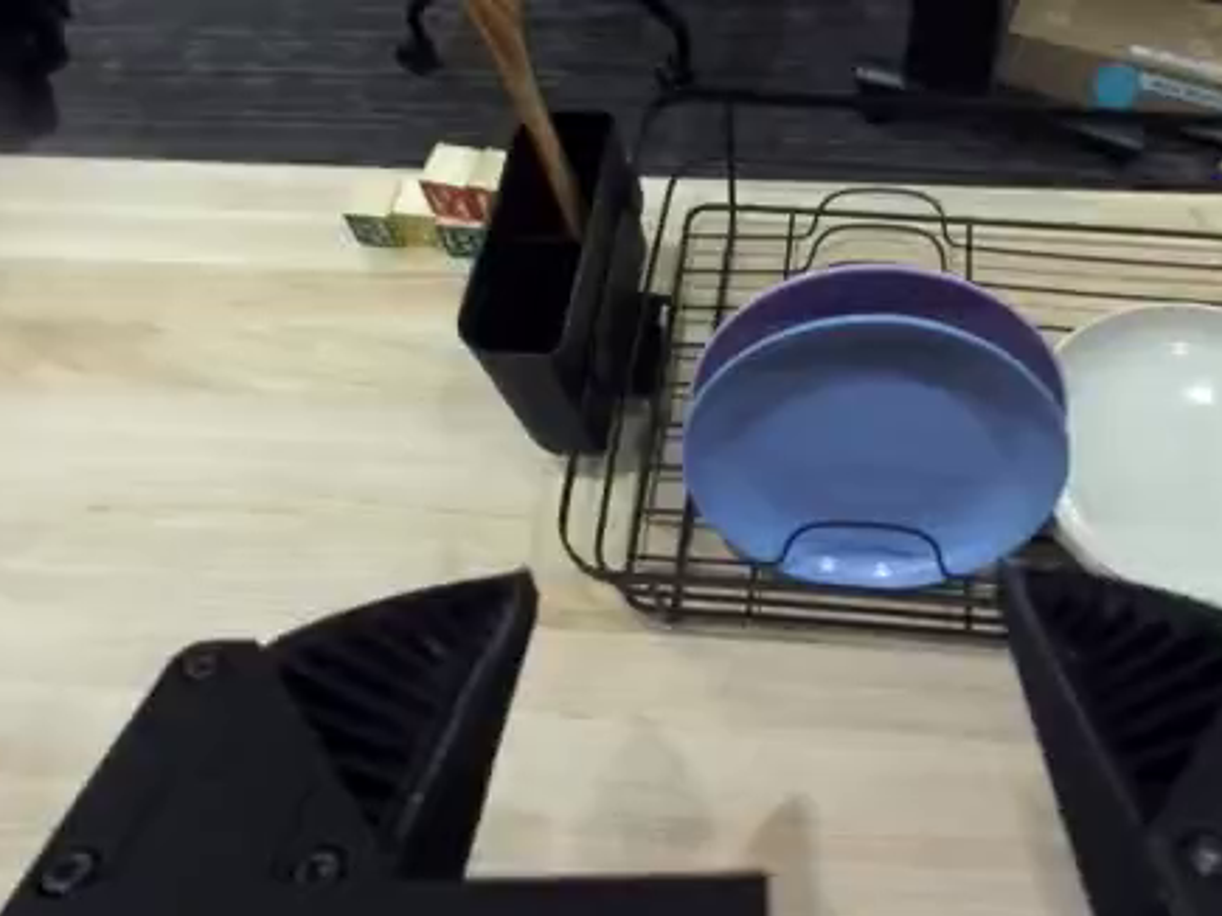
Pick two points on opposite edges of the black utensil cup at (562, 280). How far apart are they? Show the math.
Real span ≈ 8.6 cm
Opposite edges: (476, 269), (635, 290)
Span in the image = √((635 - 476)² + (290 - 269)²) = 160 px
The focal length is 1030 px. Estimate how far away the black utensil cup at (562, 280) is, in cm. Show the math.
Distance from the camera = focal length · real span / span in the image = 1030 · 8.6 / 160 = 55.4 cm
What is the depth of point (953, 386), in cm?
45.1
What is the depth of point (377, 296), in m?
0.639
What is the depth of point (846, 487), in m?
0.499
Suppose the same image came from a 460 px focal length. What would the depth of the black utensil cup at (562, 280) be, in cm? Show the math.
Distance from the camera = focal length · real span / span in the image = 460 · 8.6 / 160 = 24.7 cm
